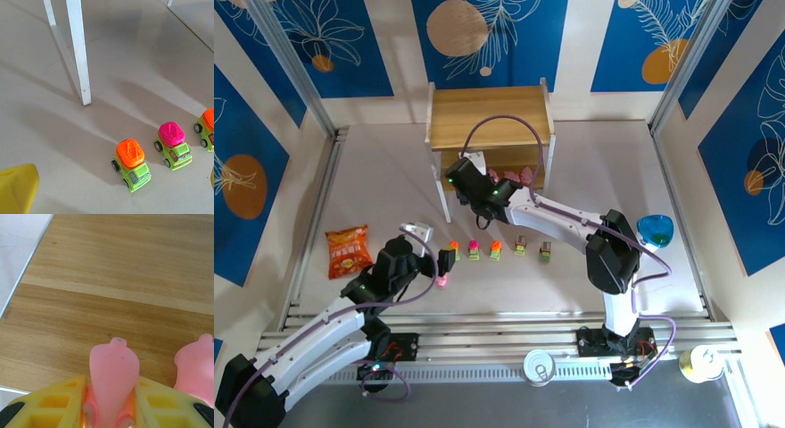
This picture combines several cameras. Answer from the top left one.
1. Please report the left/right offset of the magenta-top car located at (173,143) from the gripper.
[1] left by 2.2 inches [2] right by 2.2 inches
2
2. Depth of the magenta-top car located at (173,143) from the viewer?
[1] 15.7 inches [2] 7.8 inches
2
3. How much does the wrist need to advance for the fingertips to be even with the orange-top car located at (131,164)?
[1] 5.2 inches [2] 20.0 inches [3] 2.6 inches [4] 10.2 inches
3
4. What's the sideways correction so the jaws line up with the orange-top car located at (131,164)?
right by 0.3 inches
